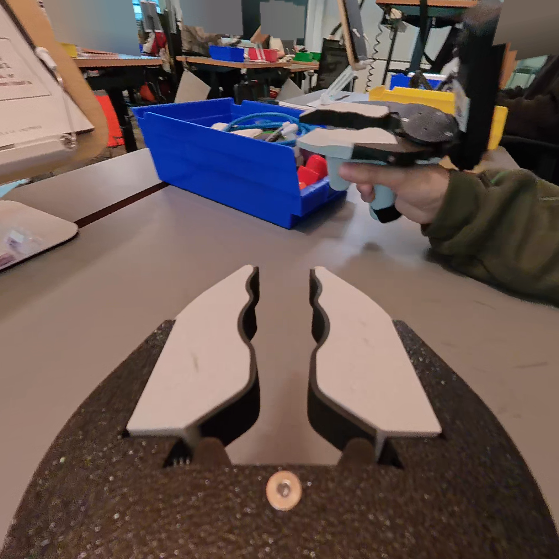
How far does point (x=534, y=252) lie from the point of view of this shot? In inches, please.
10.6
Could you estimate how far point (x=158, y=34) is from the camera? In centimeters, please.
404.2
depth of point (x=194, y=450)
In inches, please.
2.4
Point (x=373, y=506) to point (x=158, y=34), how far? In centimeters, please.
541.8
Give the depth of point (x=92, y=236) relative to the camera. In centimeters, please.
34.7
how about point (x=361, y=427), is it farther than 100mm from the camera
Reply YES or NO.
NO
